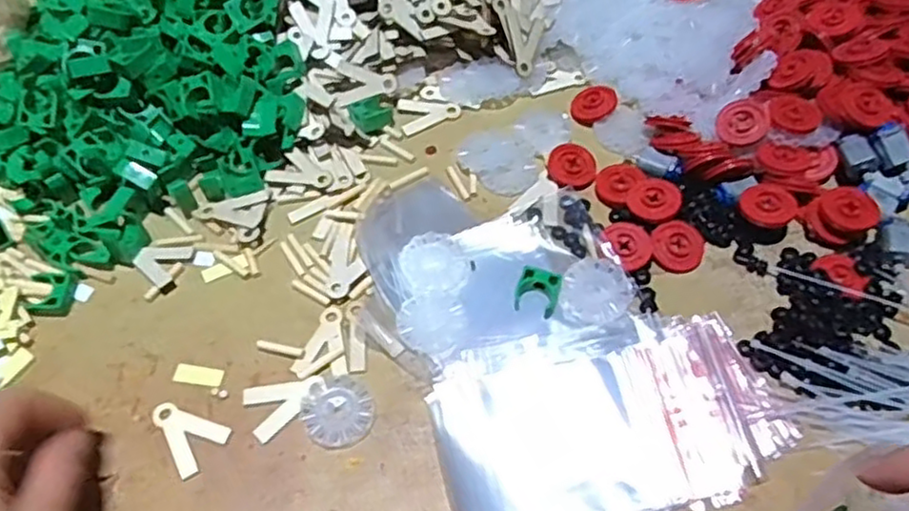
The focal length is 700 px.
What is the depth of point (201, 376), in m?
0.395
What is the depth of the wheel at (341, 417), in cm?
37.7
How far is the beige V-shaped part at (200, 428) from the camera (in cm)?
37.8
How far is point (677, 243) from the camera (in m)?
0.428
